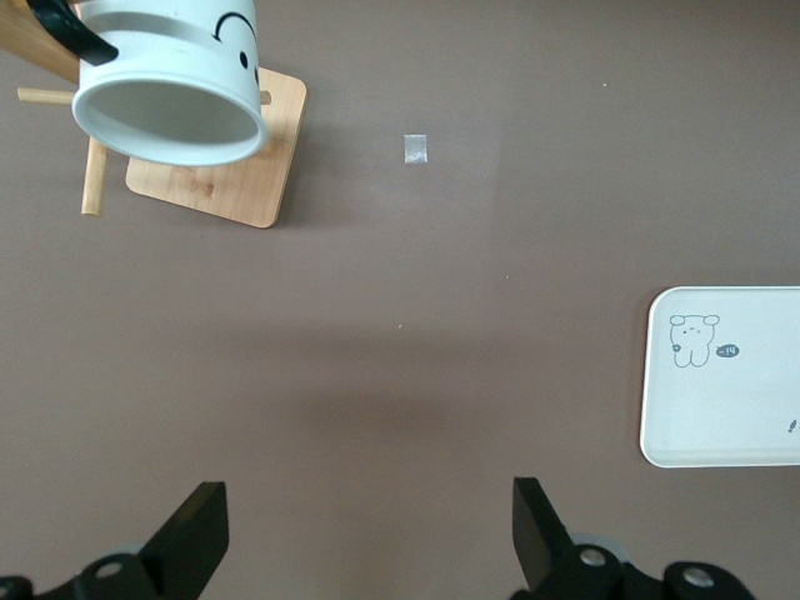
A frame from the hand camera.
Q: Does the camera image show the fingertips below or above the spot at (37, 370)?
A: In the camera image, the fingertips are below the spot at (37, 370).
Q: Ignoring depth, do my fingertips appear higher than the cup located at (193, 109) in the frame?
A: No.
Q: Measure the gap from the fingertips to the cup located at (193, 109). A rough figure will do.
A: The gap is 10 in.
